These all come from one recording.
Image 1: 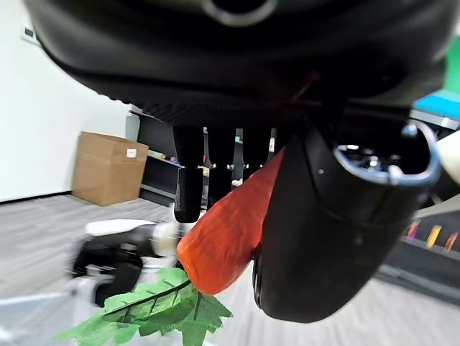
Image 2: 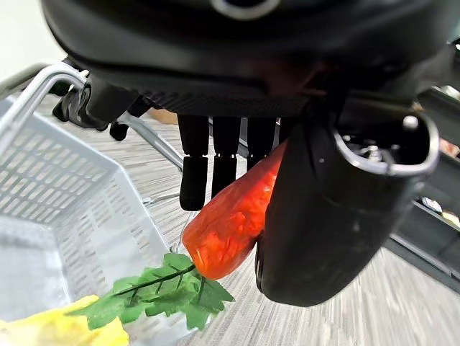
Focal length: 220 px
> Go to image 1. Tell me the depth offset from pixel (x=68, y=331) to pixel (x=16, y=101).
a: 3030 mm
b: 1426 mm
b: 1426 mm
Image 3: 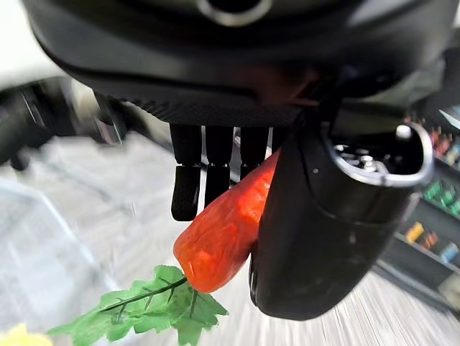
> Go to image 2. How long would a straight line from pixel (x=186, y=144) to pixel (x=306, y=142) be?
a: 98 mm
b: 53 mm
a: 98 mm
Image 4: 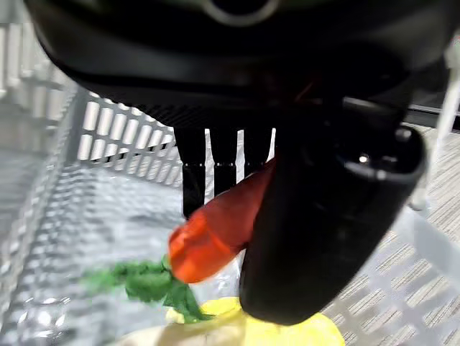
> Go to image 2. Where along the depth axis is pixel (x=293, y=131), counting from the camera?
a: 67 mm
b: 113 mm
a: 67 mm
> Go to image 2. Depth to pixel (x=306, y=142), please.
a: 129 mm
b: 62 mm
b: 62 mm
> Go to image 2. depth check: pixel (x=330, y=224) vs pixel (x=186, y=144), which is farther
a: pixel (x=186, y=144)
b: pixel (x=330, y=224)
a: pixel (x=186, y=144)
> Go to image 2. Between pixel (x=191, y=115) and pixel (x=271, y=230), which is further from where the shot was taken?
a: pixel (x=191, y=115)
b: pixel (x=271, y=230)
a: pixel (x=191, y=115)
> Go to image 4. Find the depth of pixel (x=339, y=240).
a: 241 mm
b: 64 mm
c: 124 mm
b: 64 mm
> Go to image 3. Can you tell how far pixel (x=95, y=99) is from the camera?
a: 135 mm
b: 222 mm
b: 222 mm
